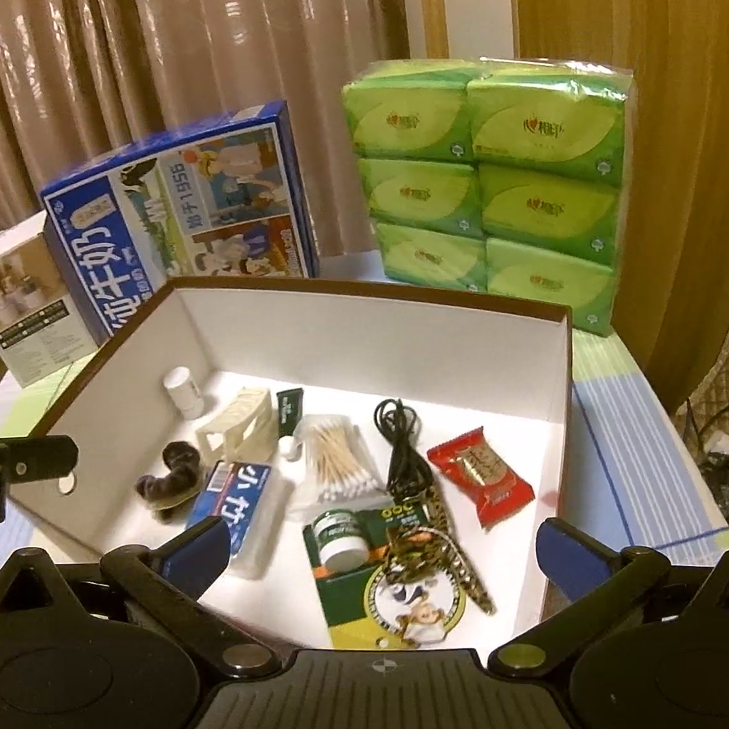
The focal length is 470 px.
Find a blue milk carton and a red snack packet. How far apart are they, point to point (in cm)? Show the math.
Blue milk carton: pixel (178, 214), depth: about 42.4 cm
Red snack packet: pixel (479, 474), depth: about 32.0 cm
Gap across the image: about 37.2 cm
Depth gap = 42.4 - 32.0 = 10.4 cm
Total distance = sqrt(gap across the image^2 + depth gap^2) = sqrt(37.2^2 + 10.4^2) = 38.6 cm
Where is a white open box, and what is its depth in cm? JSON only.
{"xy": [385, 339], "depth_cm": 36.7}
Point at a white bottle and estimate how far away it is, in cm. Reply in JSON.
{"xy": [185, 392], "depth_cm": 40.3}
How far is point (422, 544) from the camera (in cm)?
31.0
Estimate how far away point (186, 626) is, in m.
0.06
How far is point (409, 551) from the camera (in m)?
0.31
